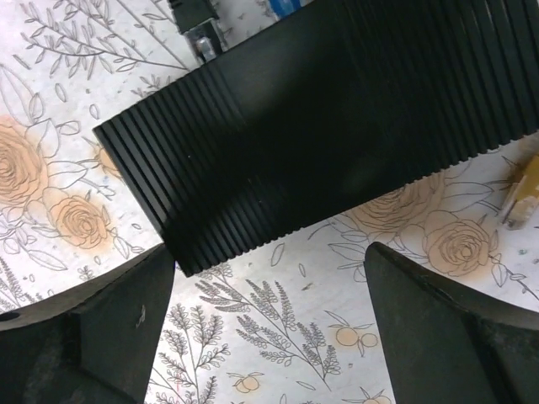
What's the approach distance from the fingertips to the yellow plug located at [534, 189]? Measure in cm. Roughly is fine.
1
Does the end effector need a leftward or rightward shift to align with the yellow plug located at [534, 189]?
right
